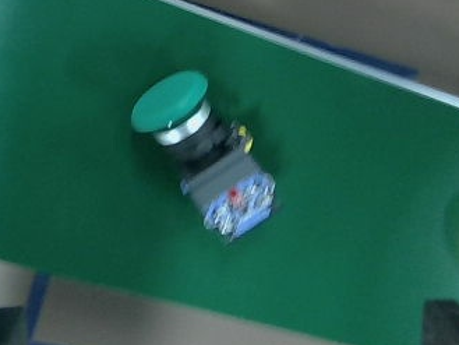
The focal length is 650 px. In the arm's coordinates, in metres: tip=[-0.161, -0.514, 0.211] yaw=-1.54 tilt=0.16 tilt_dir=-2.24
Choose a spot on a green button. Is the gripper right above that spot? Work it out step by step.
Green button: pixel (166, 105)
Where the gripper would land: (159, 142)
Offset right in the image ≈ 0.004 m
Offset up in the image ≈ 0.019 m
Image right, in the arm's axes = (cos(yaw), sin(yaw)) = (cos(-1.54), sin(-1.54)) = (0.031, -1.000)
Image up, in the arm's axes = (-sin(yaw), cos(yaw)) = (1.000, 0.031)
Move = offset right · image right + offset up · image up = 0.004 · (0.031, -1.000) + 0.019 · (1.000, 0.031) = (0.019, -0.003) m
Target = tip + move = (-0.161, -0.514) + (0.019, -0.003) = (-0.142, -0.517) m
Length of the move = √(0.019² + (-0.003)²) = 0.019 m
Lined up (within 0.02 m)? 0.019 < 0.02, so yes
